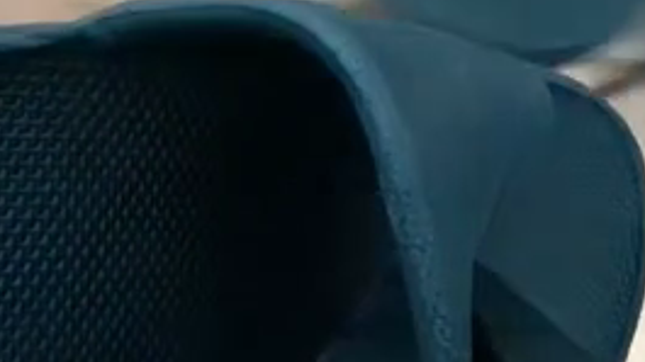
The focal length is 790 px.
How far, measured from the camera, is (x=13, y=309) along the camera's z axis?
0.378ft

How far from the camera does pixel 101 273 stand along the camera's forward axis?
119 millimetres

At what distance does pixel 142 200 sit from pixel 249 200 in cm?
1.6

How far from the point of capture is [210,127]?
0.402 ft

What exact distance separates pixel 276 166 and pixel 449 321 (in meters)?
0.056

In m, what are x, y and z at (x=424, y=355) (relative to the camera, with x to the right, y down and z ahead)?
(0.010, 0.017, 0.076)

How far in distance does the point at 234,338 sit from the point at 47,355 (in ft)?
0.091

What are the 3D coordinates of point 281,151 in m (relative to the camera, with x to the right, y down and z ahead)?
(-0.006, -0.005, 0.126)

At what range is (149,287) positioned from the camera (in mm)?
122

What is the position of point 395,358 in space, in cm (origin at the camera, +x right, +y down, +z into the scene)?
(0.7, 1.7, 7.7)

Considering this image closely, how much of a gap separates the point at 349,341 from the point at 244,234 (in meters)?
0.049

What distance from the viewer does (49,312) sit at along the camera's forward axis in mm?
117

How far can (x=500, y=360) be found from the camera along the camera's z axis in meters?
0.076

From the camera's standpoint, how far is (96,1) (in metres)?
0.353

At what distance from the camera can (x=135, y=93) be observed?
0.118 meters

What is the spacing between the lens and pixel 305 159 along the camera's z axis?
12.7cm

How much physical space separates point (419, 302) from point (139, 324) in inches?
2.29
